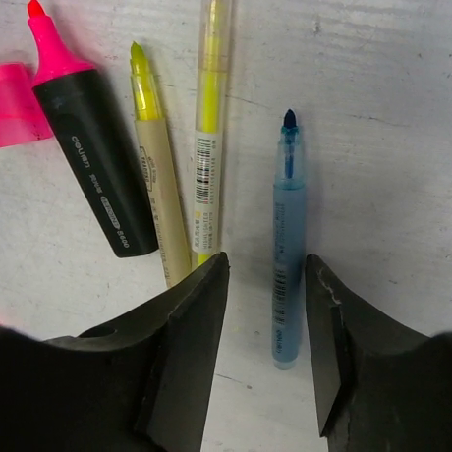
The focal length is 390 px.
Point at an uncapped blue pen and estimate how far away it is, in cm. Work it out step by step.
Position in the image: (287, 247)
Edge pixels: (274, 239), (305, 239)
Apparent size = 305 - 274 = 31 px
Actual size ≈ 1.1 cm
Distance from the camera = focal length · actual size / apparent size = 390 · 1.1 / 31 = 13.8 cm
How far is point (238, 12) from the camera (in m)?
0.123
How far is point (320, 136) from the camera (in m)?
0.130
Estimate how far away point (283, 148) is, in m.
0.133
